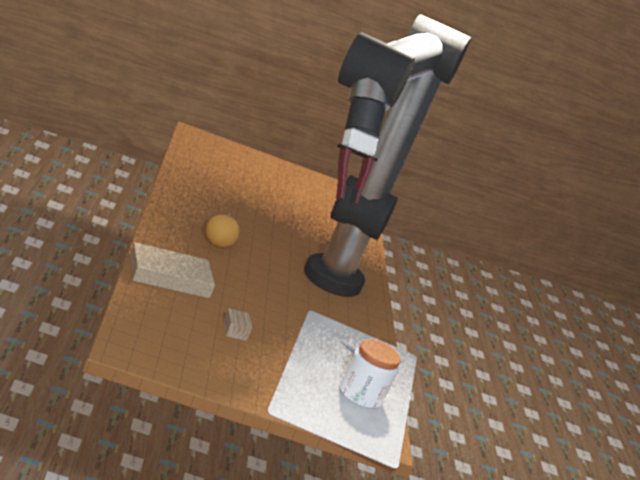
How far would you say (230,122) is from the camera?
4679mm

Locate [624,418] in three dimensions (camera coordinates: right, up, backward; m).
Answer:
(1.147, -0.673, -4.234)

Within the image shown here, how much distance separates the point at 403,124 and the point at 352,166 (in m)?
2.454

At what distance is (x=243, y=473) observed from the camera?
300.9cm

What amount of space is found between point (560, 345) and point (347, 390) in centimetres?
269.2

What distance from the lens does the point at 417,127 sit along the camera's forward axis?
7.919ft

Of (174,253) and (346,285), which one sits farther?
(346,285)

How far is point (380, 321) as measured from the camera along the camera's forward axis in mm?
2482

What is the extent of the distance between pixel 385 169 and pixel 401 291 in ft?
6.920

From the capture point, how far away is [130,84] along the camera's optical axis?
4.544 m

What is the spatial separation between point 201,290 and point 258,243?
0.372m

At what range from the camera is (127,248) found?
3.925 meters

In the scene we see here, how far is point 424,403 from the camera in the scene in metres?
3.742

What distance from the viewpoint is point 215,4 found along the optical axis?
4449 millimetres

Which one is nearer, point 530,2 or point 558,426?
point 558,426

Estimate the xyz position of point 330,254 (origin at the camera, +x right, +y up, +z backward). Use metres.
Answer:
(0.024, -0.033, -2.521)

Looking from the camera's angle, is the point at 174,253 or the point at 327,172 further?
the point at 327,172
